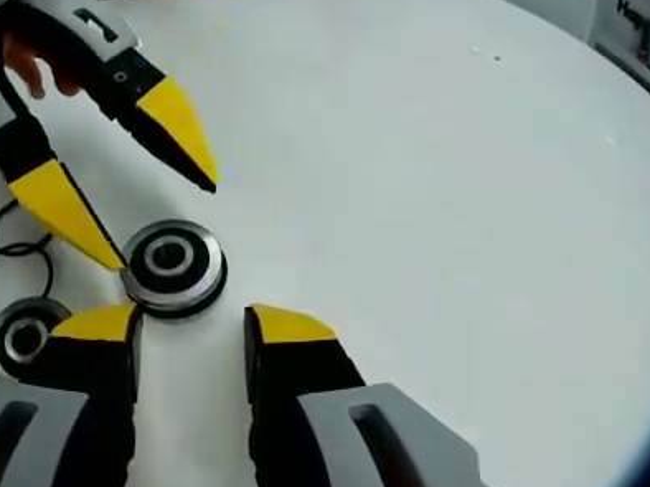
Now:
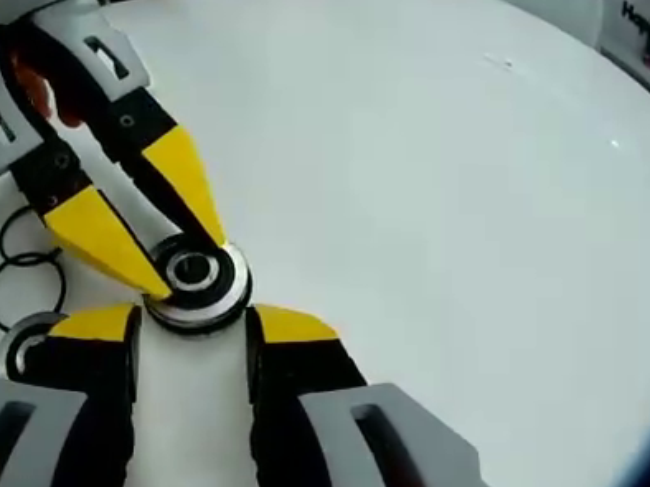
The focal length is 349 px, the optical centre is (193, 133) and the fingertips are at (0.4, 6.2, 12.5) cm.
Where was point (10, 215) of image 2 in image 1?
[2, 207]
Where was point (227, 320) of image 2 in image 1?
[203, 303]
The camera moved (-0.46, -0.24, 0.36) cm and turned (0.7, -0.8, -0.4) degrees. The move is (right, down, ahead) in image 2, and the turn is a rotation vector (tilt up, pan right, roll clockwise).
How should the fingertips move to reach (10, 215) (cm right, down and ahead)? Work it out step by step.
Match in image 1: (2, 207)
Lens distortion: too large to triangulate
Depth ≈ 17.6 cm
Right of the camera ≈ -10.4 cm
Down from the camera ≈ 4.7 cm
From the fingertips = (right, down, depth) - fingertips = (-10.4, 4.7, 17.6) - (0.4, 6.2, 12.5) = (-10.8, -1.5, 5.1) cm
Is that point where the fingertips would close? no
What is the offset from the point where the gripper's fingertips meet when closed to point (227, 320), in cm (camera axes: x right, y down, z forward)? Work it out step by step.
Match in image 1: (203, 303)
Lens distortion: too large to triangulate
Depth ≈ 11.2 cm
Right of the camera ≈ 1.2 cm
Down from the camera ≈ 6.7 cm
From the fingertips = (right, down, depth) - fingertips = (1.2, 6.7, 11.2) - (0.4, 6.2, 12.5) = (0.8, 0.5, -1.3) cm
Is that point where the fingertips would close? yes
